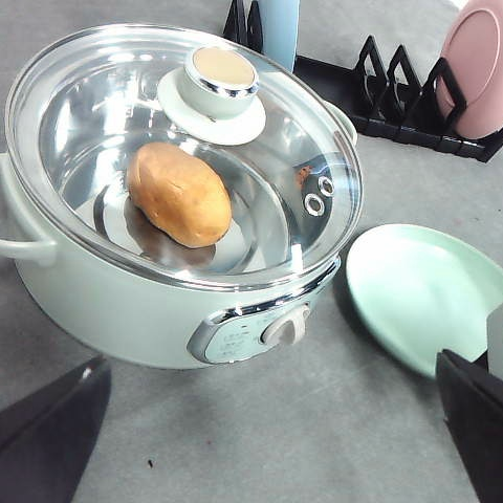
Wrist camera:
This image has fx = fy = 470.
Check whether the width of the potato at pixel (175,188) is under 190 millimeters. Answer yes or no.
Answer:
yes
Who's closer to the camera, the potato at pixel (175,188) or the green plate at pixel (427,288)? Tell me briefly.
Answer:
The closer one is the potato.
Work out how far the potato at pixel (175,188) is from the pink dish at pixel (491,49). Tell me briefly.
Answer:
That's roughly 466 millimeters.
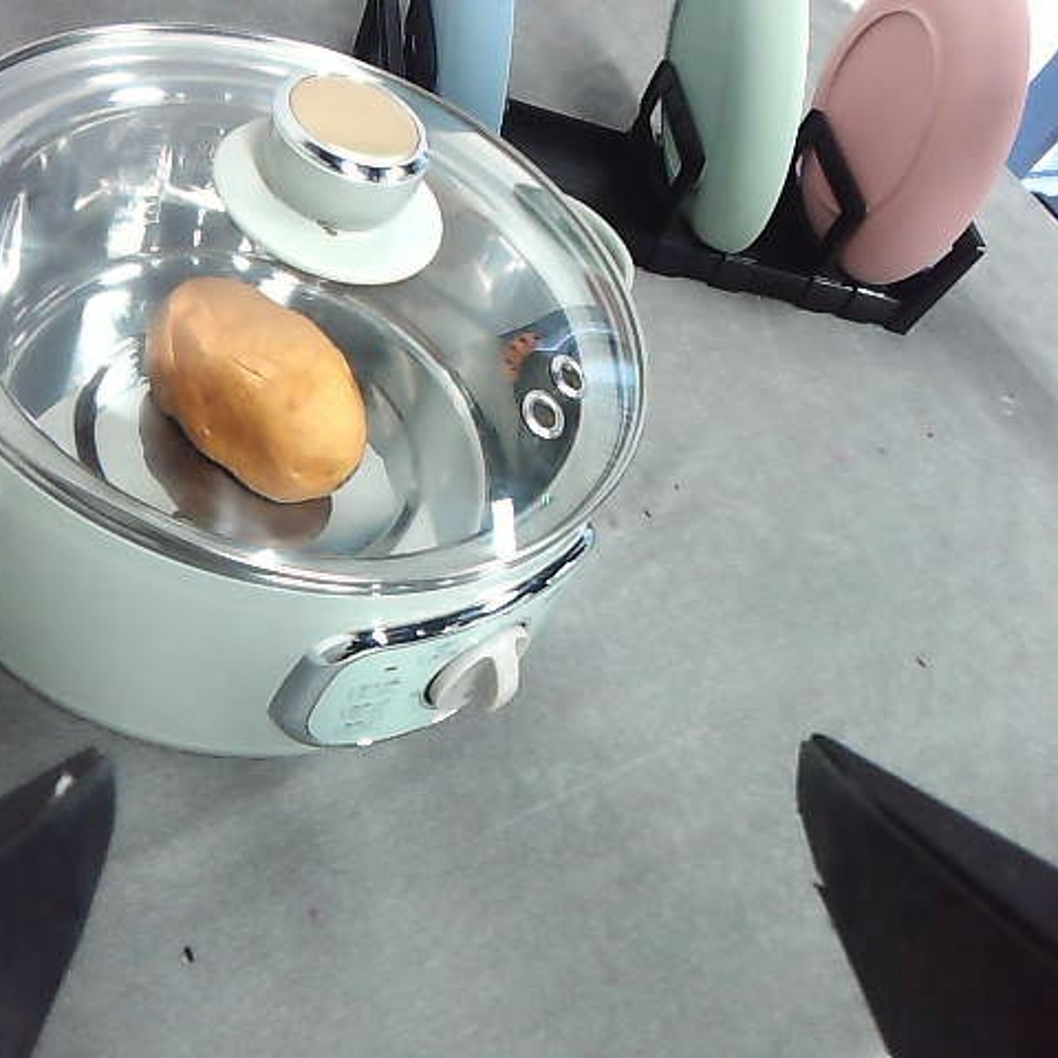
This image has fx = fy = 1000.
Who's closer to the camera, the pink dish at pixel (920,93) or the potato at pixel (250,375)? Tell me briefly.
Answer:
The closer one is the potato.
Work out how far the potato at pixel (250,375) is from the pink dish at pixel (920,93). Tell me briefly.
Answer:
That's roughly 466 millimeters.
